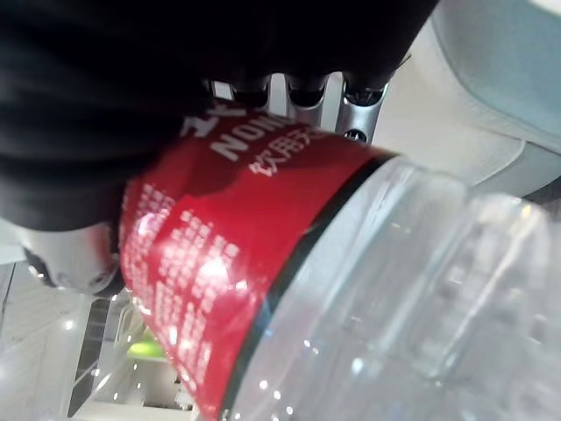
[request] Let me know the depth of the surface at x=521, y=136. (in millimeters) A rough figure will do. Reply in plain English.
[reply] Somewhere near 443 mm.
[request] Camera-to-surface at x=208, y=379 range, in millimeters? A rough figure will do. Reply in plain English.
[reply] It's about 62 mm away.
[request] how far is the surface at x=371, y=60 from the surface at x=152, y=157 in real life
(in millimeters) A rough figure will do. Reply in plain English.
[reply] They're about 62 mm apart.
